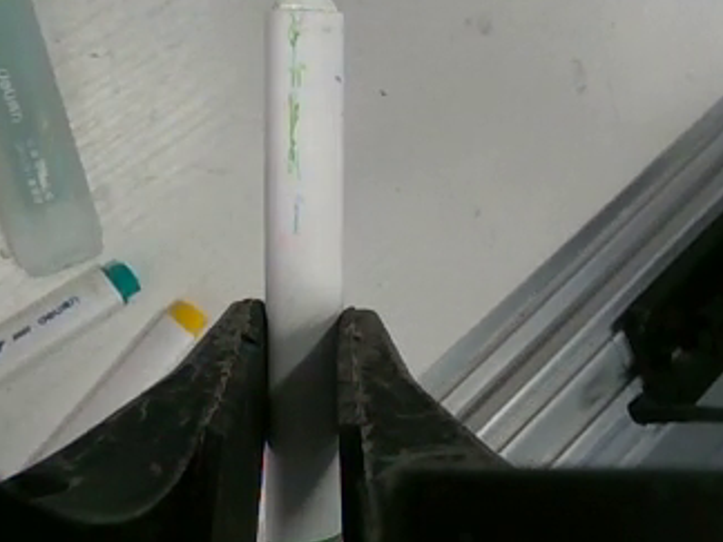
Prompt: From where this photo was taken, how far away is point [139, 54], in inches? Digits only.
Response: 9.6

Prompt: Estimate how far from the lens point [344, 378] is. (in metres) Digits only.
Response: 0.110

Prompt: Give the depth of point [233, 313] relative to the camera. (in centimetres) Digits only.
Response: 14.1

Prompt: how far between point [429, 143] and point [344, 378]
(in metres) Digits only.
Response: 0.208

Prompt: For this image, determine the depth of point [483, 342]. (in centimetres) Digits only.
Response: 35.0

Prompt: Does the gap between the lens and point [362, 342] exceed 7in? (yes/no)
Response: No

